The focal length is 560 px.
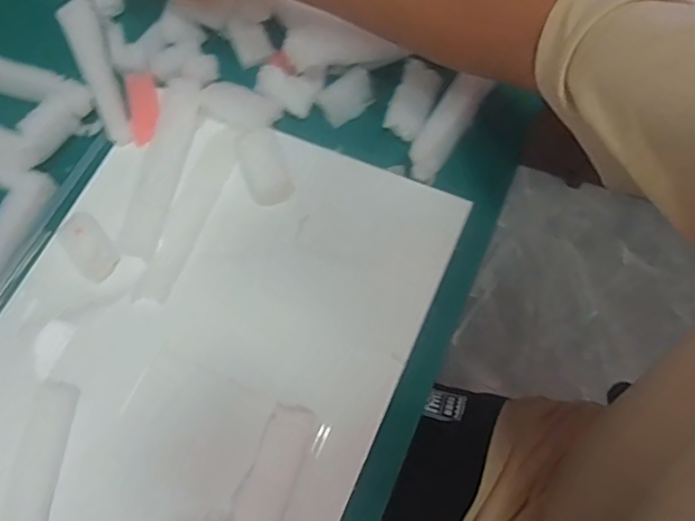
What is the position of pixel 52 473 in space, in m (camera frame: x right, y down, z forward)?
(-0.207, 0.150, 0.364)

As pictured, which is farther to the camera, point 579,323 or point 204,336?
point 579,323

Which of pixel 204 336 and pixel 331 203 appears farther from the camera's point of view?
pixel 331 203

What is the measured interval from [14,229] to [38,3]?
257 millimetres

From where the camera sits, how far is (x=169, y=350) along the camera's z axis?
0.405m

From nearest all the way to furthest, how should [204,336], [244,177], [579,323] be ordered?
[204,336] < [244,177] < [579,323]

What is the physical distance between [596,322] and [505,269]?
0.206 metres

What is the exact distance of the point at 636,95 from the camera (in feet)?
1.039

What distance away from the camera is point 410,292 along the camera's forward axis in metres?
0.436

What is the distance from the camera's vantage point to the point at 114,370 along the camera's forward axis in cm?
39.6

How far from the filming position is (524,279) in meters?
1.264

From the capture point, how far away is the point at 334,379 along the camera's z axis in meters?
0.399

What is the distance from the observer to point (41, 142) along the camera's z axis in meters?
0.448

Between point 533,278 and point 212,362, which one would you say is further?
point 533,278

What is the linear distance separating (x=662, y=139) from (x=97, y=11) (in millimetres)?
496

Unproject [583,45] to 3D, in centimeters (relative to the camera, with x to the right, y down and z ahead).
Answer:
(12.8, -11.8, 33.1)

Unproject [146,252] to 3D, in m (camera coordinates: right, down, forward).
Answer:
(-0.160, -0.006, 0.427)

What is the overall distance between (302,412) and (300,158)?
0.209 meters

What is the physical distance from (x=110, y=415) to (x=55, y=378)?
5.0 cm

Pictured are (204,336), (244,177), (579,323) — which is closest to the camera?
(204,336)

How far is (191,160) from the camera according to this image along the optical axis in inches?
17.84

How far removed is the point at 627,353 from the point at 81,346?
3.596 ft

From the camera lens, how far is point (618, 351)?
3.896 feet
